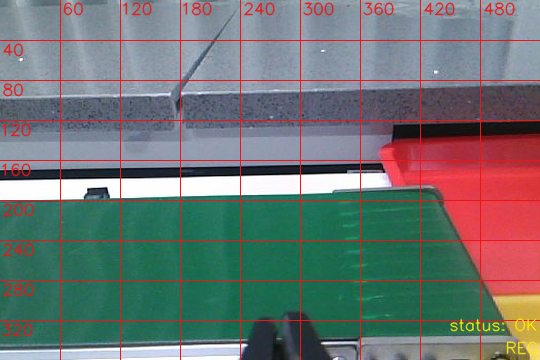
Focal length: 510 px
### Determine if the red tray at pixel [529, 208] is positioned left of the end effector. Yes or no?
no

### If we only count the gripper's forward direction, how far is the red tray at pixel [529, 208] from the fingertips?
0.357 m

